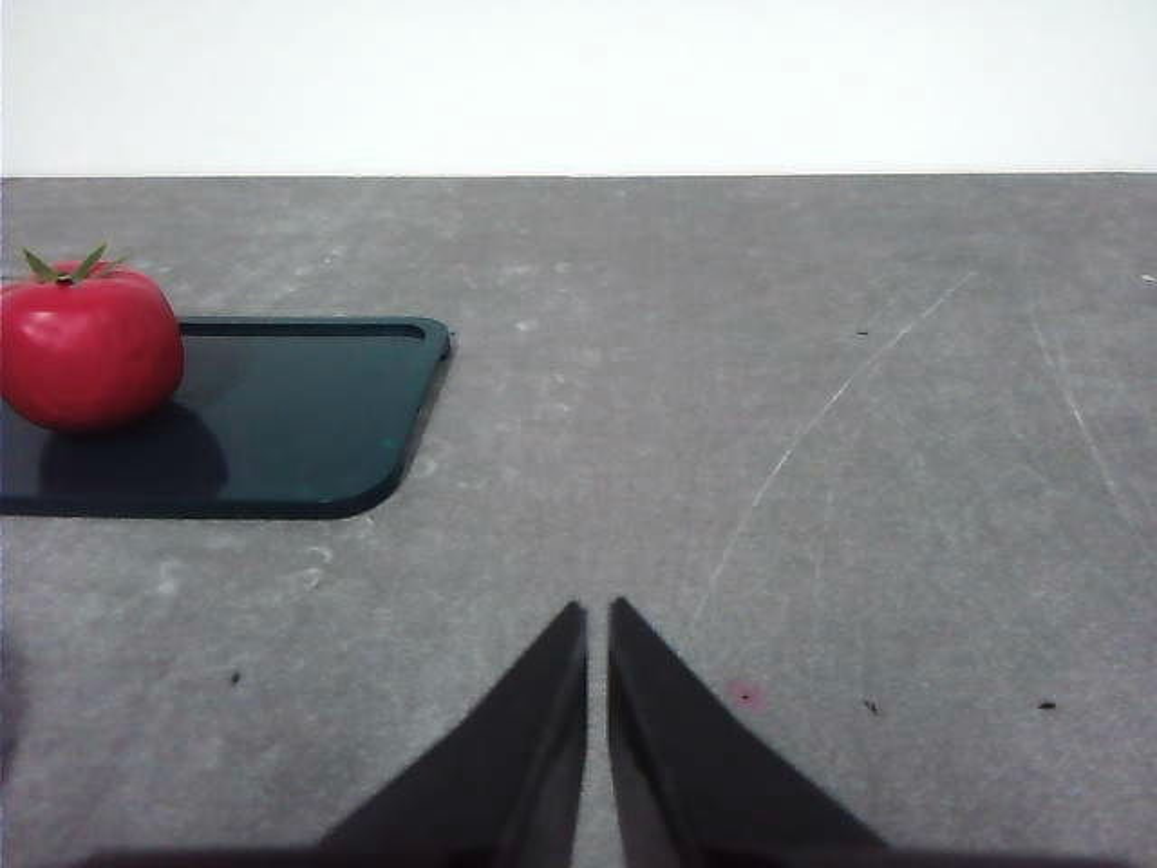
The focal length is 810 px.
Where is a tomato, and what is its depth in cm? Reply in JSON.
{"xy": [91, 335], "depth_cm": 33.1}
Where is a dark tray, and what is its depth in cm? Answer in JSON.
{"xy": [295, 416], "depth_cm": 38.0}
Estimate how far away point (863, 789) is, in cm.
22.5
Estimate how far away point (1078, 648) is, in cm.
26.5
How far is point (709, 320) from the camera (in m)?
0.465
